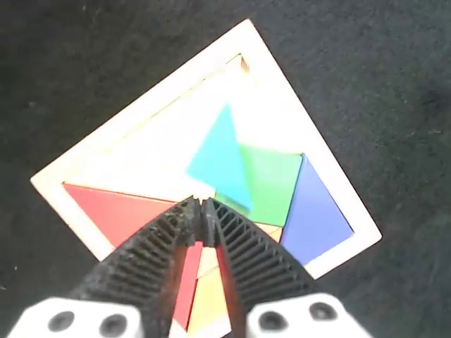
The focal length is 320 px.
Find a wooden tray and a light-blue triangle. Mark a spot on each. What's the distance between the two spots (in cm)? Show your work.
Wooden tray: at (141, 105), depth ≈ 14.7 cm
Light-blue triangle: at (220, 158), depth ≈ 15.3 cm
Offset across the image ≈ 4.3 cm
Depth offset = 15.3 − 14.7 = 0.6 cm
Straight-line distance = √(offset across the image² + depth offset²) = √(4.3² + 0.6²) = 4.3 cm
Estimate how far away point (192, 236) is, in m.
0.121
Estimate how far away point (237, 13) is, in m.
0.142
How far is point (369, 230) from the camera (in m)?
0.169
